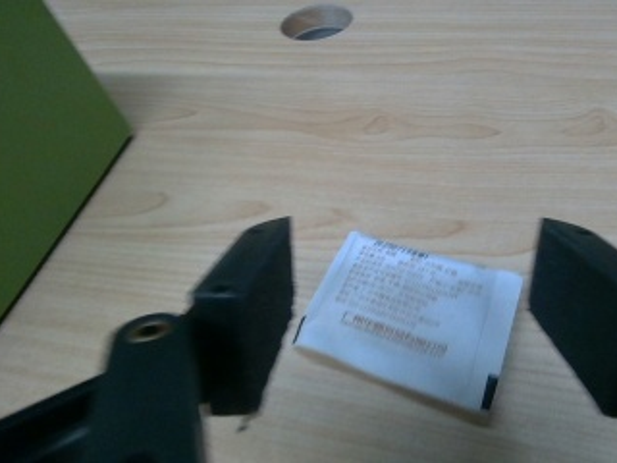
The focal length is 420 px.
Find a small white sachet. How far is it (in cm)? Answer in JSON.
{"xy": [411, 313], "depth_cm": 14.0}
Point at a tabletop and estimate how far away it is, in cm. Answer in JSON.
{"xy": [560, 124], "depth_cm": 19.4}
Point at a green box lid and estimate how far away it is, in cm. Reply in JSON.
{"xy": [22, 145], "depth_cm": 16.2}
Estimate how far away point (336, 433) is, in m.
0.124
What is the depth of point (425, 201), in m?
0.175
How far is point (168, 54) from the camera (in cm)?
27.7
